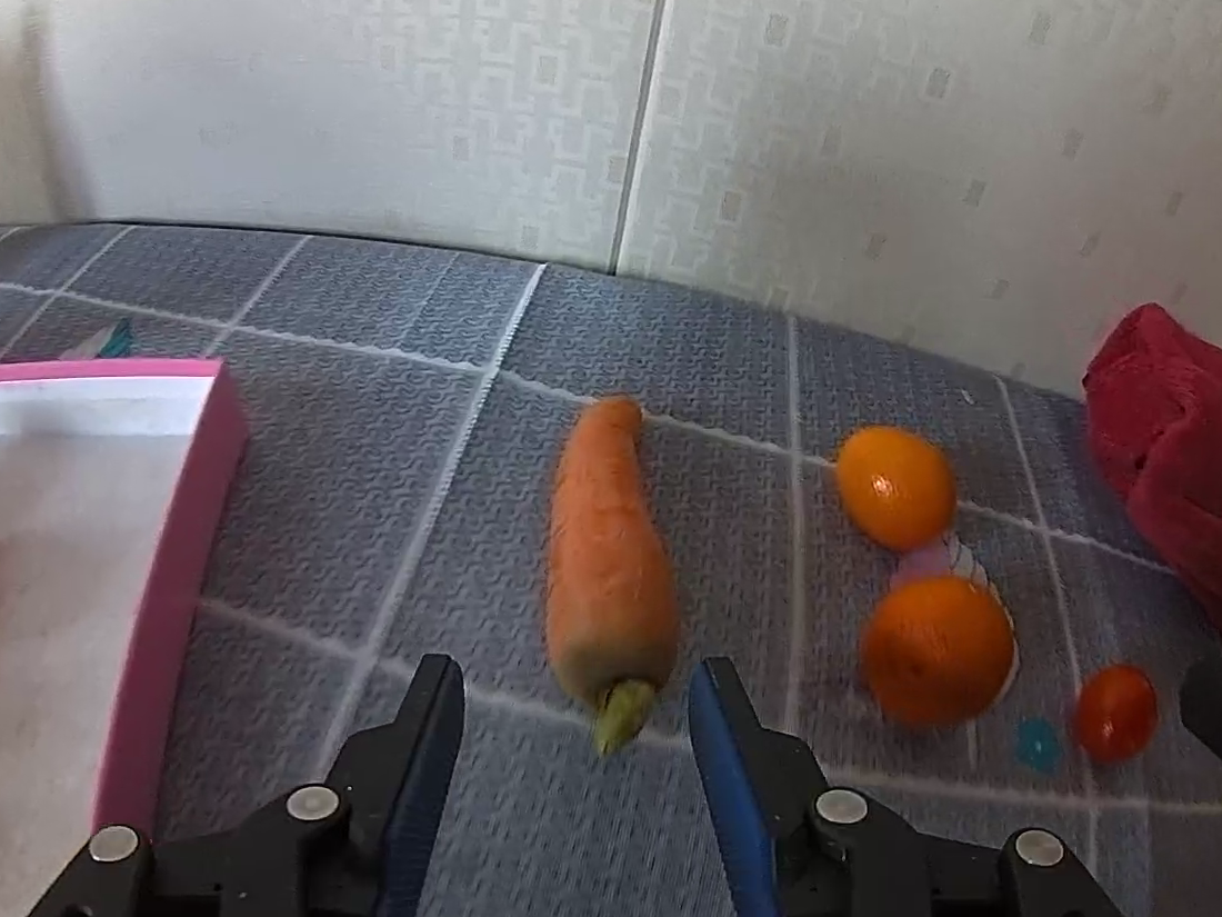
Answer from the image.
Would the pink tray @ (196, 498) appear on the right or left if this photo were shown unmirrored? left
After a vertical flip of this frame, where would the pink tray @ (196, 498) appear: right or left? left
